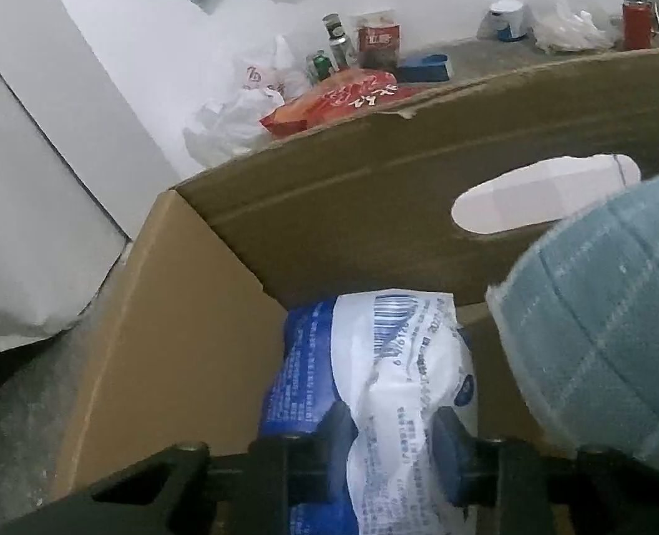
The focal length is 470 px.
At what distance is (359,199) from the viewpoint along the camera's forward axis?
0.186m

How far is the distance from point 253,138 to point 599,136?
1017 millimetres

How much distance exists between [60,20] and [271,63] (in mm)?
609

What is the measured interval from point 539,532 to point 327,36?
4.819ft

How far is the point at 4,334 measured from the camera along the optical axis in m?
0.874

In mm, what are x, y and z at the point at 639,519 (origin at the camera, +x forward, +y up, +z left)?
(52, -41, -50)

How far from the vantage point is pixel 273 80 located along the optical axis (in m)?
1.177

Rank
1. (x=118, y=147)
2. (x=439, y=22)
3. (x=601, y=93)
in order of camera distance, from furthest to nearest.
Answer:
(x=439, y=22) → (x=118, y=147) → (x=601, y=93)

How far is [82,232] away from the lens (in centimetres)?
101.9

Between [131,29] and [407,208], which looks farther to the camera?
[131,29]

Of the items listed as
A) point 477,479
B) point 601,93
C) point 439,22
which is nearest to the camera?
point 477,479

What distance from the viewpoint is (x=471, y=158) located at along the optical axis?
16.6 cm

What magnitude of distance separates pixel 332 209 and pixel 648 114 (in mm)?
138

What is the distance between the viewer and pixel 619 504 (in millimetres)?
59

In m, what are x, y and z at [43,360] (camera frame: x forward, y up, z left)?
(0.978, -0.219, 0.746)

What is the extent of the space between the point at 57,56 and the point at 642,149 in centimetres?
108.9

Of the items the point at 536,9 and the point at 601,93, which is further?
the point at 536,9

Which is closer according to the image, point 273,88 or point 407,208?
point 407,208

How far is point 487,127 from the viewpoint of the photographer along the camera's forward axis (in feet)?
0.512

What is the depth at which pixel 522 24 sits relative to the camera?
1204mm

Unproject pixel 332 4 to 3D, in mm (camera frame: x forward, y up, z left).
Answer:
(1289, 851, 16)

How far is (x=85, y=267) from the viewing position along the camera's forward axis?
1015mm

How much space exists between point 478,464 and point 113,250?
1182 millimetres
